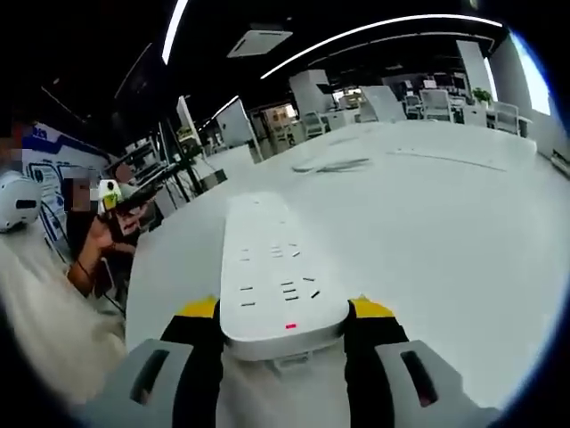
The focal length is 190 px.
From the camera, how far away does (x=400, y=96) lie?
456.6cm

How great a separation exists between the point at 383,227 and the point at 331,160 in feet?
0.988

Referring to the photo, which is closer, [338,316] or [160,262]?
[338,316]

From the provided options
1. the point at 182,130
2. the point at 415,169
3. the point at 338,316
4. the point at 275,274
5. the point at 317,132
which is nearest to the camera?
the point at 338,316

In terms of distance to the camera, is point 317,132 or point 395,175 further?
point 317,132

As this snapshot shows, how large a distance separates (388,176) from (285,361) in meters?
0.298

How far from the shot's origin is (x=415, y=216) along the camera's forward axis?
17.2cm

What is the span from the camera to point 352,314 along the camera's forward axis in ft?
0.264

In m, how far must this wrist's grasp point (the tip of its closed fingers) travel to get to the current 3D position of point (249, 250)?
0.050

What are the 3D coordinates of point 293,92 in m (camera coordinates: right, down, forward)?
(0.309, -4.163, 5.293)

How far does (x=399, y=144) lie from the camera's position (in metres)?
0.406

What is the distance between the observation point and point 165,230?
40.6 centimetres

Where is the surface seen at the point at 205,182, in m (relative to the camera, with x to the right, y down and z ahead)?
(-0.815, -0.356, 1.802)

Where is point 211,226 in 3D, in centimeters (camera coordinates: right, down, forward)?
(-13.1, 1.8, 32.1)

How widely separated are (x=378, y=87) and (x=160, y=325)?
5.450ft

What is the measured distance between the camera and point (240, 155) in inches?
78.93

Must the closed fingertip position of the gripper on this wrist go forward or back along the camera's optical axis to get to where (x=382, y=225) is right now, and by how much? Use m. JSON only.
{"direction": "forward", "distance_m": 0.055}

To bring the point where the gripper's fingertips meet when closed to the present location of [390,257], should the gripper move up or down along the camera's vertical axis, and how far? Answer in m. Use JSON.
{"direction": "up", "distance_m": 0.020}

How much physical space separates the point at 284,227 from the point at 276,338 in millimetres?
127

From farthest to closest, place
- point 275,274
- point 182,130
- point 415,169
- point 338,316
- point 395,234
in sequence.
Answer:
1. point 182,130
2. point 415,169
3. point 395,234
4. point 275,274
5. point 338,316

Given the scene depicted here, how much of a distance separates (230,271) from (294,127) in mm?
4538

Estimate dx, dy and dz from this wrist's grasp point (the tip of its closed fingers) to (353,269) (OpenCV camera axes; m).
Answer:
(0.047, -0.010, 0.021)

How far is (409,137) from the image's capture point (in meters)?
0.445

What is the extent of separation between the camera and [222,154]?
1975 millimetres

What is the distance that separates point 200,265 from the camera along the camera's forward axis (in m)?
0.226

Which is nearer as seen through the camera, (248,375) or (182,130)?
(248,375)

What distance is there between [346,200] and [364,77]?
4.213 metres
